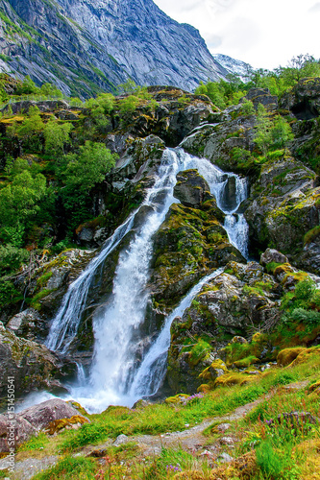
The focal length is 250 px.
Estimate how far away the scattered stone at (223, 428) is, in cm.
511.7
